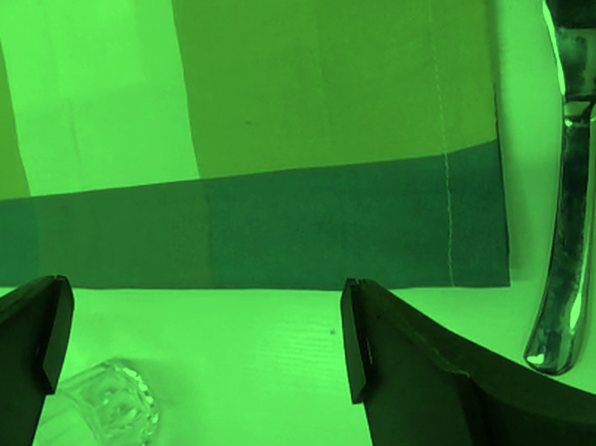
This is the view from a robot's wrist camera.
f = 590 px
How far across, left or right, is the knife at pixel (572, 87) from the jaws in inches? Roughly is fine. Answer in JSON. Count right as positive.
{"right_in": 5}
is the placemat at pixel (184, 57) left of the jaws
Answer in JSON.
{"value": true}
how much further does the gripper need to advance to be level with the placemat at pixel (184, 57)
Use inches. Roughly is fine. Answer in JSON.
{"value_in": 7}
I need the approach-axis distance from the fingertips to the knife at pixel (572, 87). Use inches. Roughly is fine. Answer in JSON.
{"value_in": 4}
